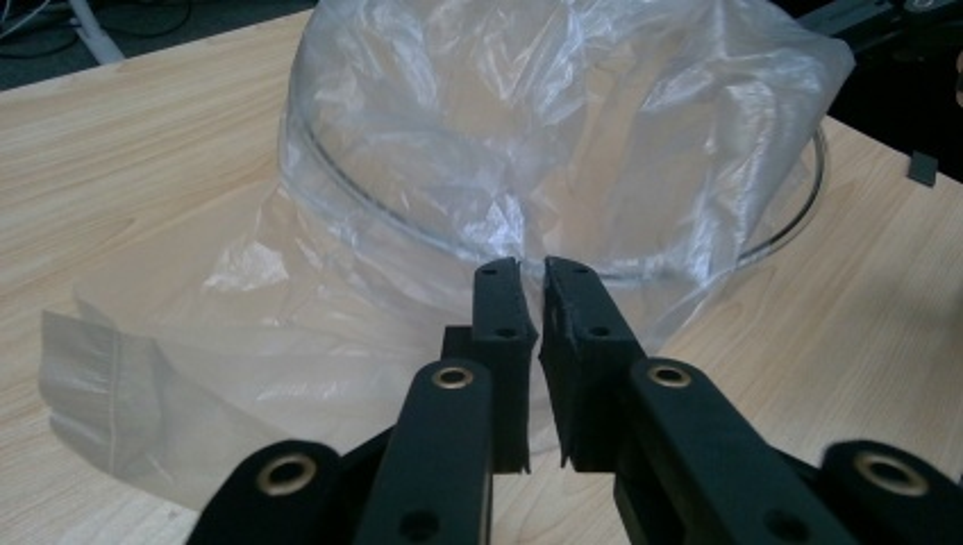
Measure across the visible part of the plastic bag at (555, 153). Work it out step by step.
Real size: about 37.5 cm
Edges: (44, 330), (847, 53)
Size in pixels = sqrt((847 - 44)^2 + (330 - 53)^2) = 849 px
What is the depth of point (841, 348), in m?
0.303
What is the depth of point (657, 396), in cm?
6.8
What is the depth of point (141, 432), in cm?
22.4
